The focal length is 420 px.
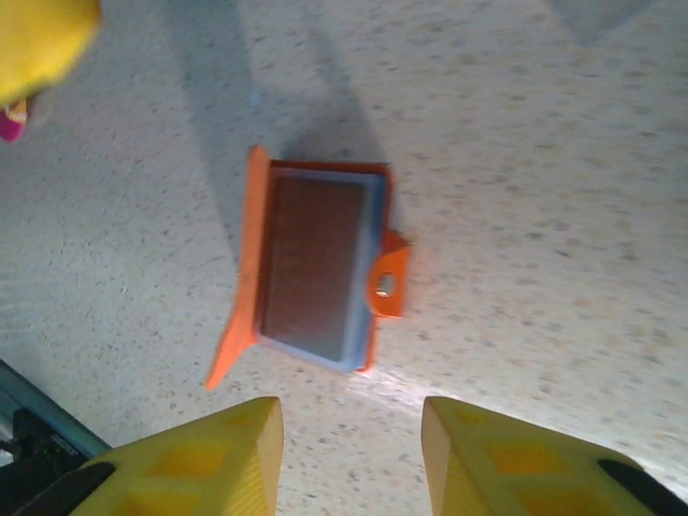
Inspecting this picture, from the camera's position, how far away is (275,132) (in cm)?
23.4

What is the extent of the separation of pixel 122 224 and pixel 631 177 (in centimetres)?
32.7

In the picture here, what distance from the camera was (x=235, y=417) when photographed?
80 mm

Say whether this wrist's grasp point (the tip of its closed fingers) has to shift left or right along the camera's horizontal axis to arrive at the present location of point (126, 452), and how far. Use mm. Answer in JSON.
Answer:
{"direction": "left", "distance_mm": 37}

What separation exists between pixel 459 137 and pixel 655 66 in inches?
2.71

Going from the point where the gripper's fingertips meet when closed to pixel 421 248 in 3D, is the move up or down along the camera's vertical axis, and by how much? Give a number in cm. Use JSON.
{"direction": "up", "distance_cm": 4.1}

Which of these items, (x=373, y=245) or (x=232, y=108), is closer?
(x=373, y=245)

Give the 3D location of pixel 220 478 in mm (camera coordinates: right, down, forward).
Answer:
(-18, 31, 60)

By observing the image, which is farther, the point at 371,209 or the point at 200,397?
the point at 200,397

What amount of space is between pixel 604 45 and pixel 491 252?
84mm

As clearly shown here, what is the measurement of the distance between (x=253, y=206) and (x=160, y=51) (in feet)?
0.51

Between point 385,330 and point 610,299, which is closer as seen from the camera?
point 610,299

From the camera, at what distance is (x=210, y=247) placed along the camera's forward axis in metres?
0.27

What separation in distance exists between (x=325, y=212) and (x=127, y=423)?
26.4cm

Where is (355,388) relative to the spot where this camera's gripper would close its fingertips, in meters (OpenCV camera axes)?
(0.004, 0.030, 0.123)

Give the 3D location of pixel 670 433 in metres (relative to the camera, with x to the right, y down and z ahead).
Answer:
(0.113, 0.060, 0.145)

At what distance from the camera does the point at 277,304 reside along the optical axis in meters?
0.22

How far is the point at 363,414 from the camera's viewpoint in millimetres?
214

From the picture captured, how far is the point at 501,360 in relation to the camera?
17.5 centimetres

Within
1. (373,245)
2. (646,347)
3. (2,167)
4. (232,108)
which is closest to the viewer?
(646,347)

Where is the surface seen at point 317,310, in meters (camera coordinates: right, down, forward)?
(-0.014, 0.024, 0.209)

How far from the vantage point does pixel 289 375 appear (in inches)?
9.42

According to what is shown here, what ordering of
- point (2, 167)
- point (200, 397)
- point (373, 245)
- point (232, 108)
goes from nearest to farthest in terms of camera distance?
point (373, 245)
point (232, 108)
point (200, 397)
point (2, 167)

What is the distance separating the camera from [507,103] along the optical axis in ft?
0.55

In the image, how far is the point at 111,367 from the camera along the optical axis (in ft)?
1.14

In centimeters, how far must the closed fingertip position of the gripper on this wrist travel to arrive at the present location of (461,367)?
10.4

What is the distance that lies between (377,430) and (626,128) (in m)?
0.17
